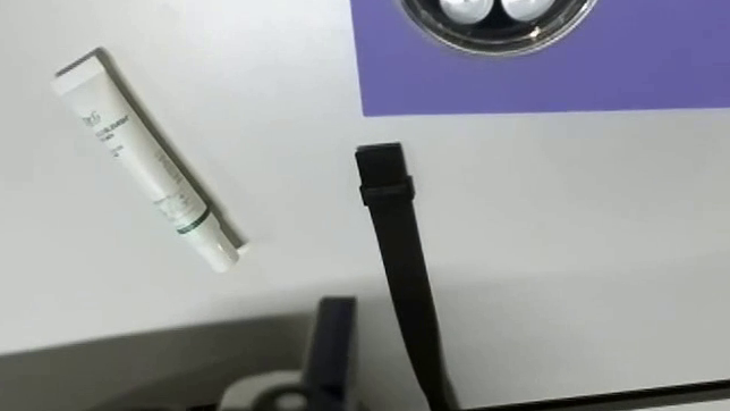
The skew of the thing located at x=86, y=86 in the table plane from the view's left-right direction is 54°.
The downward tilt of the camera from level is 56°.
